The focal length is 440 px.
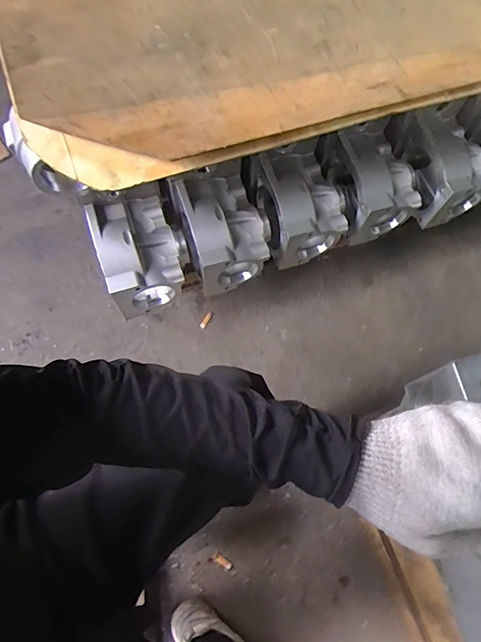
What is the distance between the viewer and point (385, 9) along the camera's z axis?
66.6cm

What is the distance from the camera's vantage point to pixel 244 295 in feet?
3.490

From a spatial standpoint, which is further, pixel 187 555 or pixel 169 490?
pixel 187 555

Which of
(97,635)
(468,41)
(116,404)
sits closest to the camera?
(116,404)

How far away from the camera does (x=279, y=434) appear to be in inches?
13.01

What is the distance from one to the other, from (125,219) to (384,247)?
62.9cm

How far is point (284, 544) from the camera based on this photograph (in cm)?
88.0

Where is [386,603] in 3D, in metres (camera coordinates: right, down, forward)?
(0.285, 0.552, 0.858)

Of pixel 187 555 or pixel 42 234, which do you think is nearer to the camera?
pixel 187 555

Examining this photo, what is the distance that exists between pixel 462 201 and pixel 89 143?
0.702 m

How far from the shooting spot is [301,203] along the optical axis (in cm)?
78.7

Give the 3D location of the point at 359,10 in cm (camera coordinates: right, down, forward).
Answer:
(17.6, -45.9, 66.0)

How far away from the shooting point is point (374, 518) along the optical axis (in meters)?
0.318

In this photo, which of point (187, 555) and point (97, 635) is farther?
point (187, 555)

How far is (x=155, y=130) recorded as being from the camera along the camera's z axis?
1.908 feet

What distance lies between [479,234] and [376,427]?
974mm

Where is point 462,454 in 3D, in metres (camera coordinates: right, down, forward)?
(0.152, 0.091, 0.302)

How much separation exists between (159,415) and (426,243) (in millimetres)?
964

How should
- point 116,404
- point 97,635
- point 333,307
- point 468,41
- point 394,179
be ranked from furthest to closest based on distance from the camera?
point 333,307, point 394,179, point 468,41, point 97,635, point 116,404

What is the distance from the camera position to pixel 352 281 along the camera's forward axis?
1.063 m

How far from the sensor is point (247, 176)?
83.3cm

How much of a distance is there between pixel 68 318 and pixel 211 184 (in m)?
0.484

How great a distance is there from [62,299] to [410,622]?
100.1 centimetres
